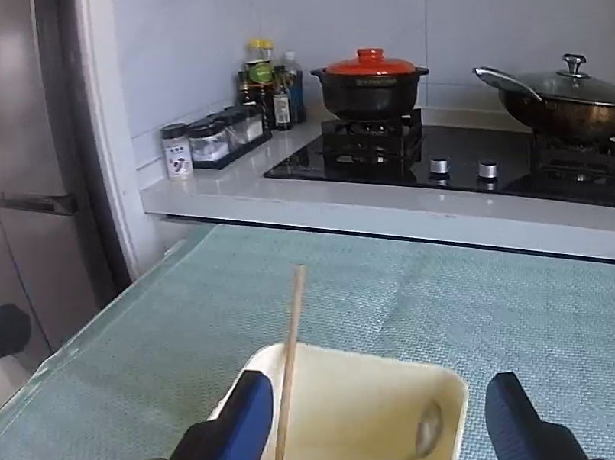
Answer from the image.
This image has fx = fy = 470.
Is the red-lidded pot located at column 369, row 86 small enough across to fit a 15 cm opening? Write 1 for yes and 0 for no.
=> 0
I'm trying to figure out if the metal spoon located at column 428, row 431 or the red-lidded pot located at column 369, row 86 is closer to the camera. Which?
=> the metal spoon
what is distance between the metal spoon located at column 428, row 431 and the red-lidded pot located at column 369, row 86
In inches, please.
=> about 28.9 in
